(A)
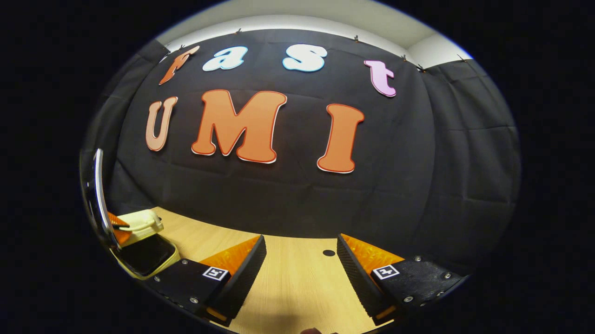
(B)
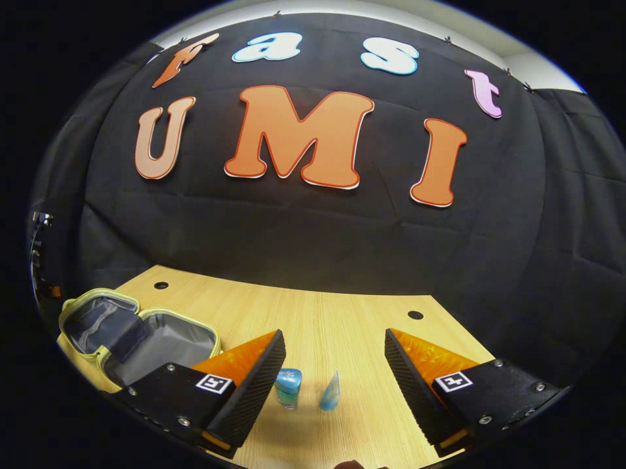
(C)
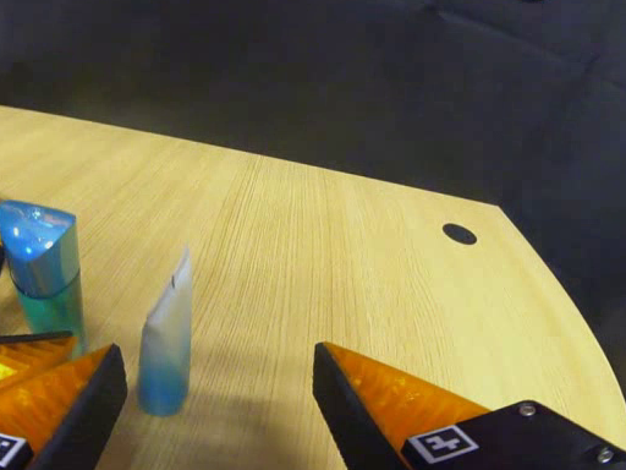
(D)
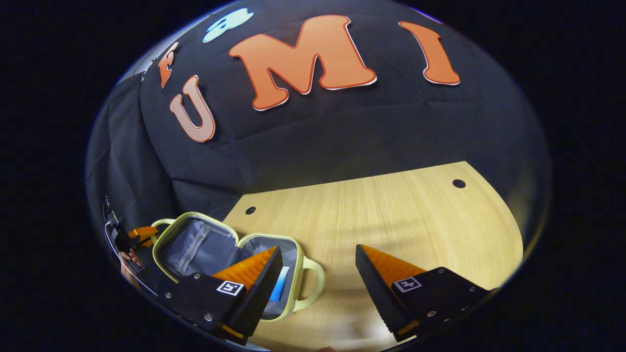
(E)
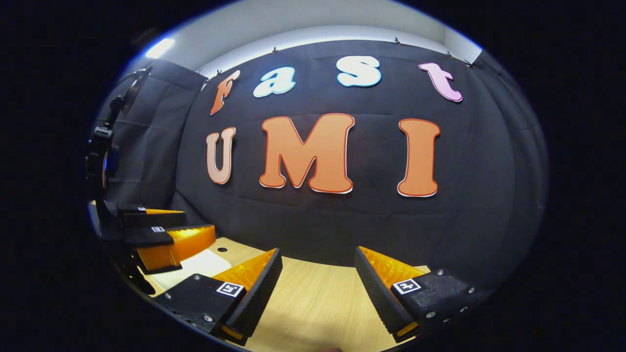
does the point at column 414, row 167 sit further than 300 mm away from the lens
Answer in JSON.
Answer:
{"answer": true}
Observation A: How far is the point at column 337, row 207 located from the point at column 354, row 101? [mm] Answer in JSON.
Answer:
{"answer_mm": 480}
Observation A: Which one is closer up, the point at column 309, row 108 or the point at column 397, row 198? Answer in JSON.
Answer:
{"answer": "point at column 309, row 108"}
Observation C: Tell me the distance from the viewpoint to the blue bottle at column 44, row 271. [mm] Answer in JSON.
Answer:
{"answer_mm": 142}
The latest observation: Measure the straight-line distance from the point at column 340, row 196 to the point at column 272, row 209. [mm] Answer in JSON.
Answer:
{"answer_mm": 266}
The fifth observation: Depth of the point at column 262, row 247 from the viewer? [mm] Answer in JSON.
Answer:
{"answer_mm": 626}
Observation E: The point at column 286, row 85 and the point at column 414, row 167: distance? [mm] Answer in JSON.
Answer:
{"answer_mm": 612}
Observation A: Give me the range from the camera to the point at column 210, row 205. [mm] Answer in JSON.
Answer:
{"answer_mm": 524}
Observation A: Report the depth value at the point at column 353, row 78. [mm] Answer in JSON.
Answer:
{"answer_mm": 476}
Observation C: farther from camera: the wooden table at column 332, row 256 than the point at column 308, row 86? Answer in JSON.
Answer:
{"answer": false}
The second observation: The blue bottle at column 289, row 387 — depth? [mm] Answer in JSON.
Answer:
{"answer_mm": 186}
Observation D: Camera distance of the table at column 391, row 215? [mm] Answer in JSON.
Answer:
{"answer_mm": 384}
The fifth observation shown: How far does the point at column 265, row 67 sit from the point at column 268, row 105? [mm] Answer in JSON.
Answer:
{"answer_mm": 323}
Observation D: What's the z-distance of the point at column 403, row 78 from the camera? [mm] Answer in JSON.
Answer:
{"answer_mm": 271}
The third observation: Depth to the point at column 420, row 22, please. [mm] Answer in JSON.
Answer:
{"answer_mm": 410}
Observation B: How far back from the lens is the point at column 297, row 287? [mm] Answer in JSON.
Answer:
{"answer_mm": 609}
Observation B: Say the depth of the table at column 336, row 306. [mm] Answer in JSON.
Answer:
{"answer_mm": 553}
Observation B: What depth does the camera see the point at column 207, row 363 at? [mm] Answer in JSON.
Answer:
{"answer_mm": 85}
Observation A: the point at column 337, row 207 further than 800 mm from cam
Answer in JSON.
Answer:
{"answer": false}
